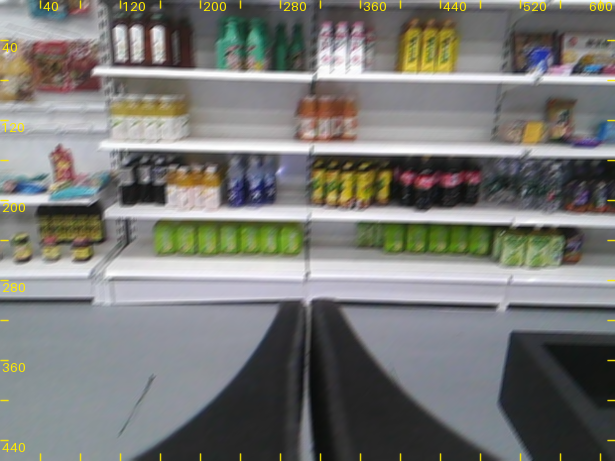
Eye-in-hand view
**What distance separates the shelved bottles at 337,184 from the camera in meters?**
2.22 meters

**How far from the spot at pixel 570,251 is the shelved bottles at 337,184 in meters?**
1.12 meters

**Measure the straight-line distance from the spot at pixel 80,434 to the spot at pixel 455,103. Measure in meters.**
2.02 meters

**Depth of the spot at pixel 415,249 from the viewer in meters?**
2.42 meters

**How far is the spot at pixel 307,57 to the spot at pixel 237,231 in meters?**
0.89 meters

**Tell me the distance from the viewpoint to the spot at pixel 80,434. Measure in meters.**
1.49 meters

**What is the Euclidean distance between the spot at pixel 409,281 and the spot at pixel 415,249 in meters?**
0.26 meters

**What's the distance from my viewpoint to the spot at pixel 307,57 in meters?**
2.27 meters

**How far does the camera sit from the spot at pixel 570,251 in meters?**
2.30 meters

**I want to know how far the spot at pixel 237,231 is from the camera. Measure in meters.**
2.37 meters

